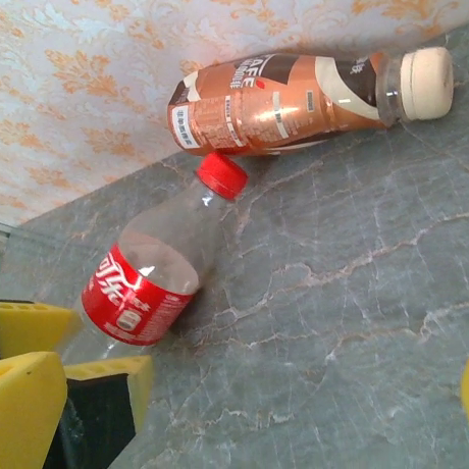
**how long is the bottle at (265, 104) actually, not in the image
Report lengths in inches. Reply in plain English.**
around 6.4 inches

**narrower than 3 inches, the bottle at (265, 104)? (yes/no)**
Yes

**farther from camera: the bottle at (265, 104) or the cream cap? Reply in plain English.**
The farther one is the bottle.

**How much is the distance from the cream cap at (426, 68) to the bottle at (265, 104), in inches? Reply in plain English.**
They're about 3.2 inches apart.

